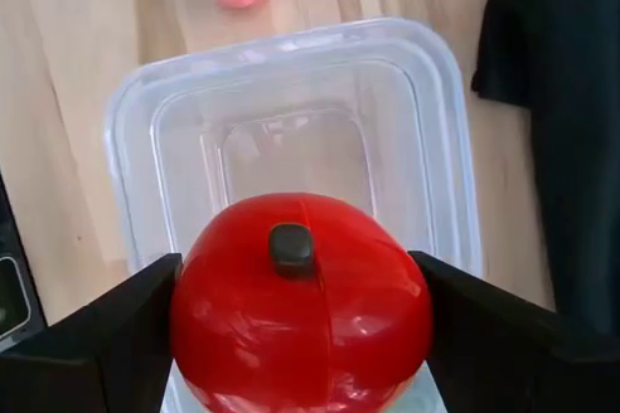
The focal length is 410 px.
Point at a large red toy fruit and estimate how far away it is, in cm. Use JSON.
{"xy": [300, 311], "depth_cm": 7.5}
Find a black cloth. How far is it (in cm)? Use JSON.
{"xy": [567, 44], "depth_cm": 17.2}
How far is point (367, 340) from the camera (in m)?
0.075
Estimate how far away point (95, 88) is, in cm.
23.0
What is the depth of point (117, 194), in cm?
14.8
